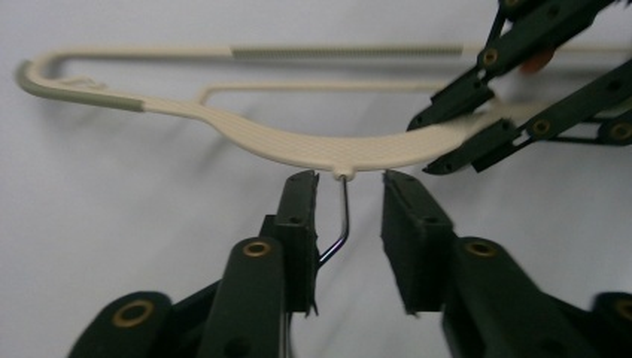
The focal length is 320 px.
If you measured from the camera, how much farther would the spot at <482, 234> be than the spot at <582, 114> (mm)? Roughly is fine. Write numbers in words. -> Fifty-eight millimetres
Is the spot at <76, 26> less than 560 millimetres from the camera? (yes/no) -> Yes
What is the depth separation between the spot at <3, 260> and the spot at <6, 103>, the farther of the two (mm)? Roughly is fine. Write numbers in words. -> Forty-two millimetres
